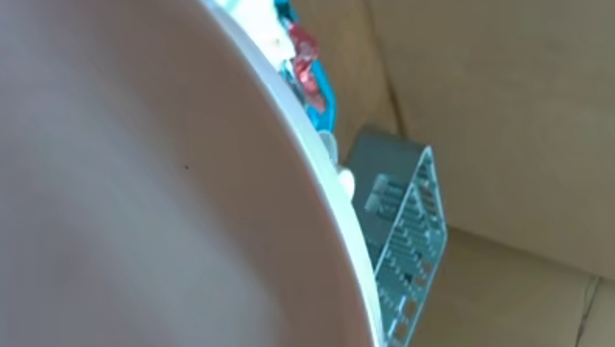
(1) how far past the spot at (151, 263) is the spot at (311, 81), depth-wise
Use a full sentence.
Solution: How much farther the spot at (311, 81) is than the spot at (151, 263) from the camera: 40.9 centimetres.
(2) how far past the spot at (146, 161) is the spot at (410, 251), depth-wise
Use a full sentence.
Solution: How much farther the spot at (410, 251) is than the spot at (146, 161) from the camera: 86.1 centimetres.
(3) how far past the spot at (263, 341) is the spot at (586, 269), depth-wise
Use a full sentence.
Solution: How much farther the spot at (586, 269) is than the spot at (263, 341) from the camera: 99.4 centimetres.
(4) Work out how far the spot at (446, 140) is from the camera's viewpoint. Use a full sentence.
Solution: The z-distance from the camera to the spot at (446, 140) is 87.9 centimetres.
